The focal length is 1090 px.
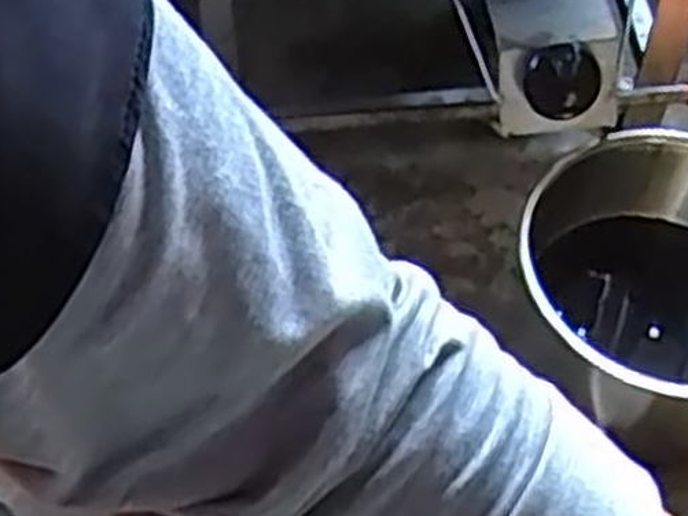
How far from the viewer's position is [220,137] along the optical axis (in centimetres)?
25.2

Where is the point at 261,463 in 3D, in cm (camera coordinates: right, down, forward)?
(-2.1, 5.3, 29.4)

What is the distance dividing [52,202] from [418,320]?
0.467 ft

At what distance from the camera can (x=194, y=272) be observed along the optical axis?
0.250 meters

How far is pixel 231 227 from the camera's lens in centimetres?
25.4

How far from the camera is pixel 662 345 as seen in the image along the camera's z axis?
743mm

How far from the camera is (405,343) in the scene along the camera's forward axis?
12.63 inches

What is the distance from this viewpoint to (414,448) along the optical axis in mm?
320

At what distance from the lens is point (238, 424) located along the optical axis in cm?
29.0

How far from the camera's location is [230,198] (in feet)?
0.836

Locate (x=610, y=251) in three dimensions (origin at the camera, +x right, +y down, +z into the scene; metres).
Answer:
(0.198, -0.005, 0.793)

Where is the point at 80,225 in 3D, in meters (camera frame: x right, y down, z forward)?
(-0.051, -0.007, 0.217)

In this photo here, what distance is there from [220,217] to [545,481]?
5.50 inches

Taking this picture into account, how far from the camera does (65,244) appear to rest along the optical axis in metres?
0.216
